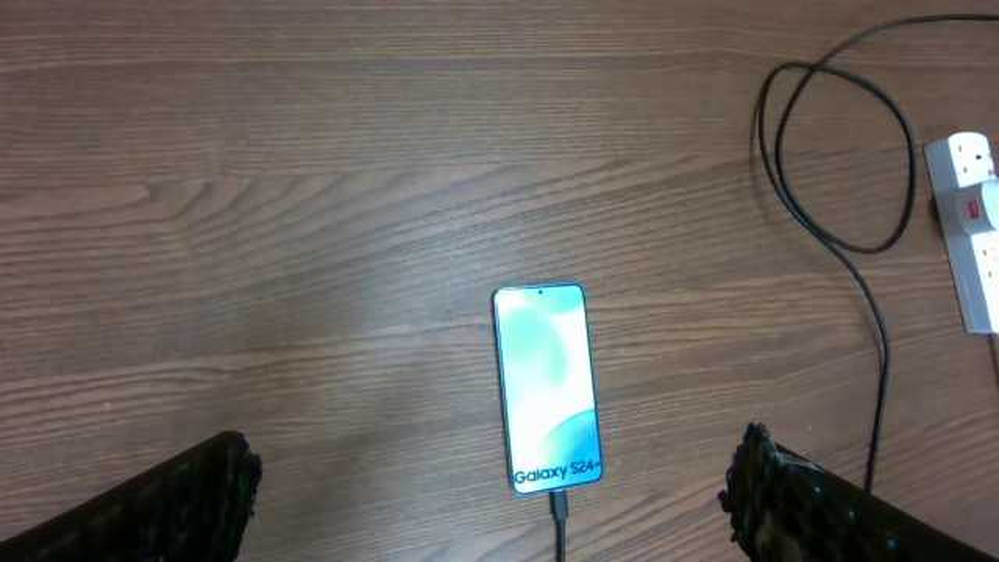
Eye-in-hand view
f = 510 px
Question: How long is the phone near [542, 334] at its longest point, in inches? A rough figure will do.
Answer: Approximately 6 inches.

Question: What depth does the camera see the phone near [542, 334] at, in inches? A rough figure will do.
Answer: Estimated at 16 inches.

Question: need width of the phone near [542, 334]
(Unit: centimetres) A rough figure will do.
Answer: 8 centimetres

